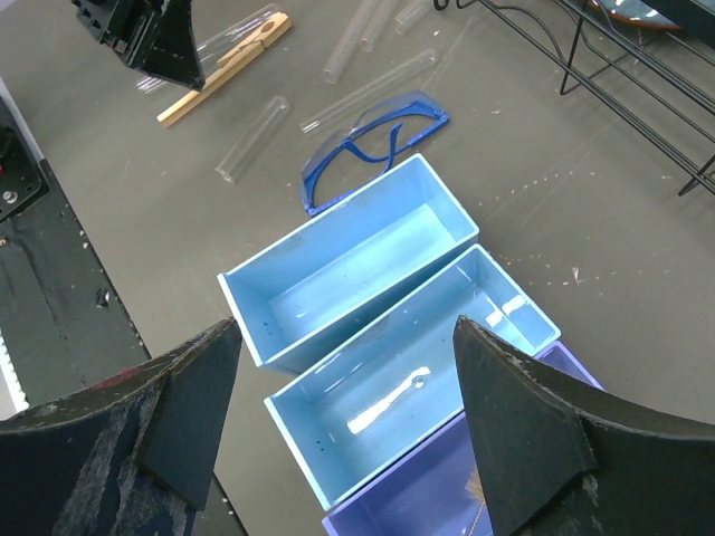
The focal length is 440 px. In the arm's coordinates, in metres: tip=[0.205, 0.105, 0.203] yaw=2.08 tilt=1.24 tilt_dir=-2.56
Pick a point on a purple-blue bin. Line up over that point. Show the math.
Purple-blue bin: pixel (420, 497)
Where the gripper would land: (401, 389)
Offset right in the image ≈ 0.011 m
Offset up in the image ≈ -0.073 m
Image right, in the arm's axes = (cos(yaw), sin(yaw)) = (cos(2.08), sin(2.08)) = (-0.487, 0.873)
Image up, in the arm's axes = (-sin(yaw), cos(yaw)) = (-0.873, -0.487)
Move = offset right × image right + offset up × image up = 0.011 × (-0.487, 0.873) + (-0.073) × (-0.873, -0.487) = (0.058, 0.045) m
Target = tip + move = (0.205, 0.105) + (0.058, 0.045) = (0.263, 0.150) m
Distance to move = √(0.058² + 0.045²) = 0.073 m
Lined up before the move (within 0.02 m)? 0.073 ≥ 0.02, so no
